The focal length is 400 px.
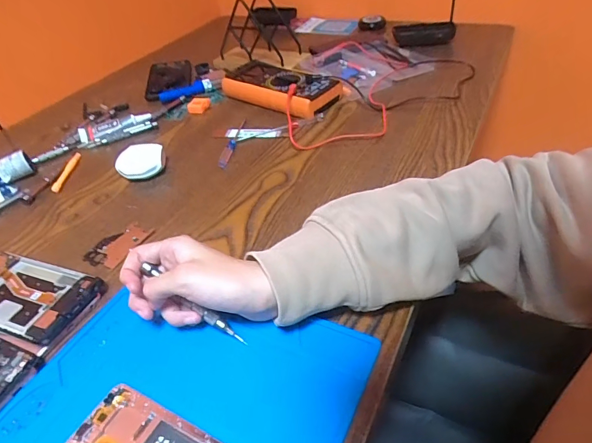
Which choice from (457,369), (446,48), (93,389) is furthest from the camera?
(446,48)

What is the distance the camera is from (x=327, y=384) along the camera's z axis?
28.7cm

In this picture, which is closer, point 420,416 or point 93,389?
point 93,389

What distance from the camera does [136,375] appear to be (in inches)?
11.77

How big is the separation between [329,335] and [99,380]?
175 mm

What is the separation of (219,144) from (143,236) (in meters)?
0.188

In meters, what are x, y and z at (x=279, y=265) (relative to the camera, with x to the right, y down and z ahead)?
(-0.012, 0.032, 0.293)

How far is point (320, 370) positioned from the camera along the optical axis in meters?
0.295

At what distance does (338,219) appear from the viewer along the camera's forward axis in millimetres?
322

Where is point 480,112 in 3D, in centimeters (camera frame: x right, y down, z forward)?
(24.9, -14.7, 54.1)

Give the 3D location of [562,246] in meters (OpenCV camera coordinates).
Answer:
(0.212, 0.020, 0.319)

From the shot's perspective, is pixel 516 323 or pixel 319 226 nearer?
pixel 319 226

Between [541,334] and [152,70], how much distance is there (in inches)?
31.03

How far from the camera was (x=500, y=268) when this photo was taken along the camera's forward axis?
34.8cm

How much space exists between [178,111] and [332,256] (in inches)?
17.98

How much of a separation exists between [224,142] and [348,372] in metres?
0.365

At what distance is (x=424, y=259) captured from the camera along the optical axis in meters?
0.320

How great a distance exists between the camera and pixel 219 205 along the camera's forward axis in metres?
0.449

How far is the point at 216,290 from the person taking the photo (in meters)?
0.281

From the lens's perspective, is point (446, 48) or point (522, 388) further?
point (446, 48)

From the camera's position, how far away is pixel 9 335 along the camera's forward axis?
13.01 inches

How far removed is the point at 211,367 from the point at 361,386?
0.111 metres

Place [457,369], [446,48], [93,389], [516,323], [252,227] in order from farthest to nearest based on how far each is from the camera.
[446,48] > [457,369] > [516,323] > [252,227] > [93,389]
